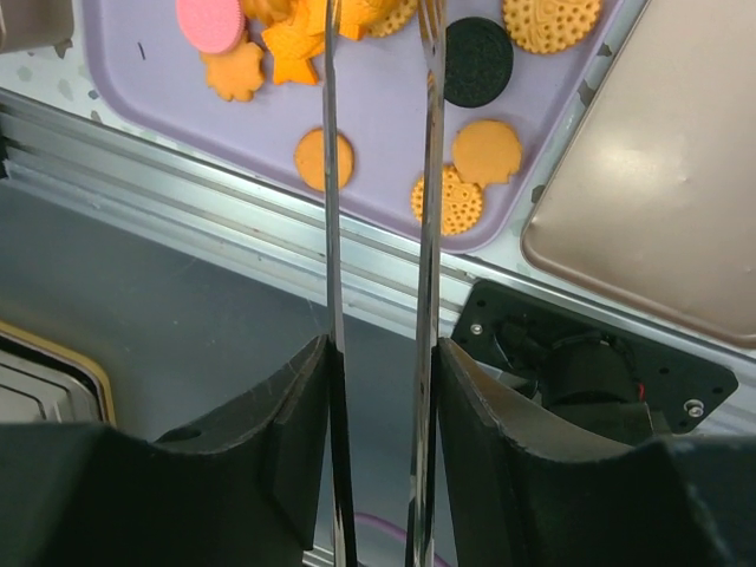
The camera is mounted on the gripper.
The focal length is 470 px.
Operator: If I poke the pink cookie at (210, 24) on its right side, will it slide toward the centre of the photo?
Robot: No
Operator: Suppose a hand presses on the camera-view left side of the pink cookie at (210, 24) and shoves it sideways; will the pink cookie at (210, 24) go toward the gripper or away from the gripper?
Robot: Toward the gripper
